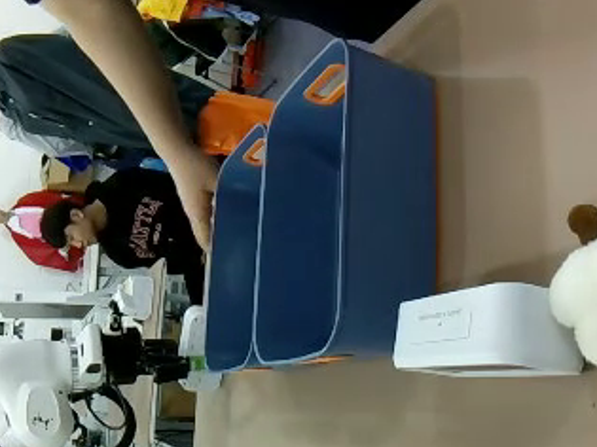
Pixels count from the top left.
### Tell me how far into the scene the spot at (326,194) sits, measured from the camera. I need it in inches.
29.4 inches

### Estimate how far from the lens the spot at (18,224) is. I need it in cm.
501.3 centimetres

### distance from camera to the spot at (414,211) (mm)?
565 millimetres

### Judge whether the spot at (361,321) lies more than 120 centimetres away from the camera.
no

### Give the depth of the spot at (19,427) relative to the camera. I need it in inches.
37.3 inches

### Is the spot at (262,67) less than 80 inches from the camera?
no

